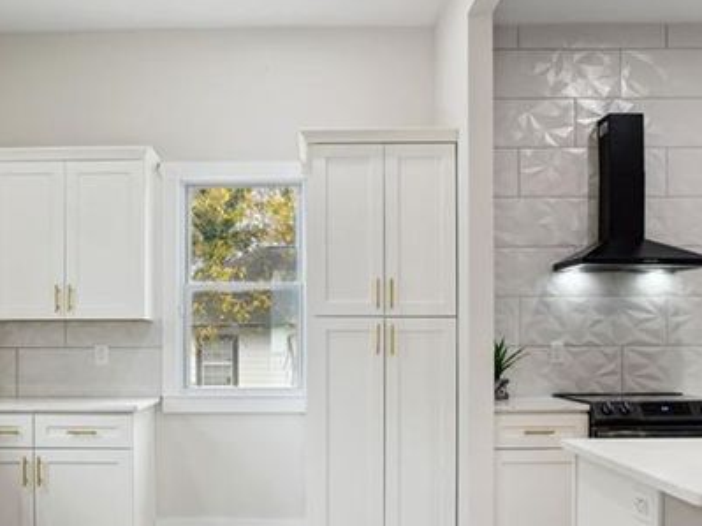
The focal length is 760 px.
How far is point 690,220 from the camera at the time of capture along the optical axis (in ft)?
15.8

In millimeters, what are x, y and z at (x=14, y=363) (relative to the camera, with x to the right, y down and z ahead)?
(-2041, 607, 4419)

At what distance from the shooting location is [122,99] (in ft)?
15.3

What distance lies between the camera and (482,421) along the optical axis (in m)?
3.71

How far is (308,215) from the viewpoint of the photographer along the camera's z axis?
3975mm

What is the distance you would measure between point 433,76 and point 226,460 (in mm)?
2616

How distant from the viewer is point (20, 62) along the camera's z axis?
4661mm

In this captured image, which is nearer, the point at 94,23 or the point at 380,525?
the point at 380,525

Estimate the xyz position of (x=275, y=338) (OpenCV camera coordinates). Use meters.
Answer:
(-0.48, 0.47, 4.64)

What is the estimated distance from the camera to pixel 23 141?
4.61 meters

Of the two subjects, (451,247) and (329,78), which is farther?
(329,78)

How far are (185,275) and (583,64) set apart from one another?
2702 millimetres

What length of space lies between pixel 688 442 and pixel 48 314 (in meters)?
3.26

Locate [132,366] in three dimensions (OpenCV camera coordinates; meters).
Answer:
(-1.33, 0.63, 4.48)

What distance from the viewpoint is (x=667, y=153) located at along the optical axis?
4856 mm

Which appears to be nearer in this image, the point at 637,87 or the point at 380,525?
the point at 380,525

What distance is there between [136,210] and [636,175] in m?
2.81

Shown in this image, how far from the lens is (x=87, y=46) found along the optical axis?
4689 millimetres

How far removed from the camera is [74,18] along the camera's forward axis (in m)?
4.50

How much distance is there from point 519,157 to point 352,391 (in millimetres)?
1841

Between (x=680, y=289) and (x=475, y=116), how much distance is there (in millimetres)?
1852
